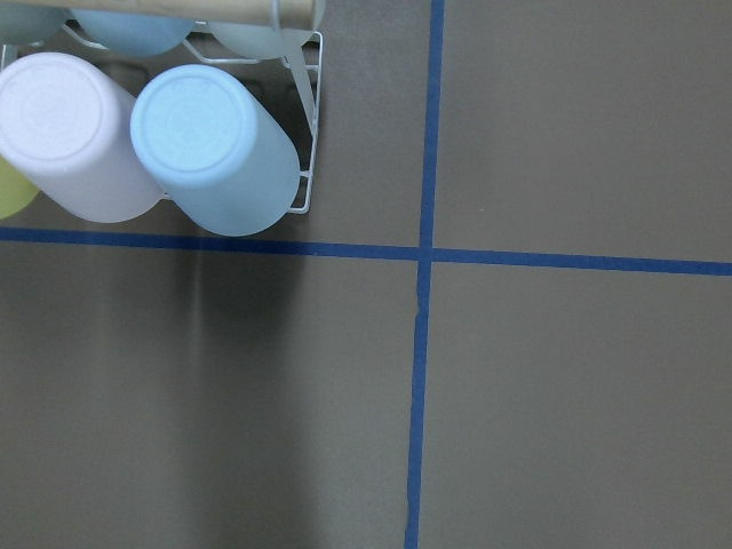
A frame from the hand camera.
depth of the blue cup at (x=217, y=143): 9.1 inches.
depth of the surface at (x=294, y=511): 15.3 inches.
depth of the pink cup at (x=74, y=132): 9.2 inches.
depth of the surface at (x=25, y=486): 15.1 inches.
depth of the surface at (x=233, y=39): 10.4 inches.
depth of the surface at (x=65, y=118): 9.2 inches.
